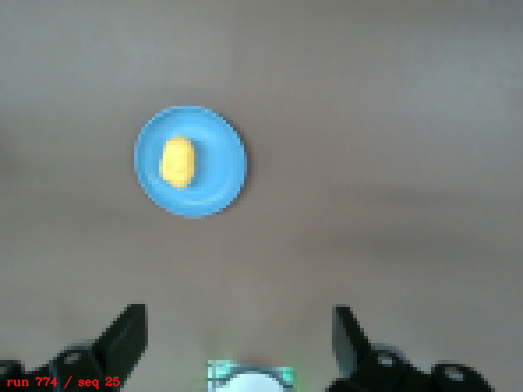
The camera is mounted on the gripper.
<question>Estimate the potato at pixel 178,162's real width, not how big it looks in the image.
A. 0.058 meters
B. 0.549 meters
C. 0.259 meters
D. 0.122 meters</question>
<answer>A</answer>
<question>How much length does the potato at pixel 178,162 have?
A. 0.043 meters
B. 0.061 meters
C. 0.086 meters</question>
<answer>C</answer>
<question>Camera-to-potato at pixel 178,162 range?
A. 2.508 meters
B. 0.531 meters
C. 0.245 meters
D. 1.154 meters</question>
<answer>B</answer>
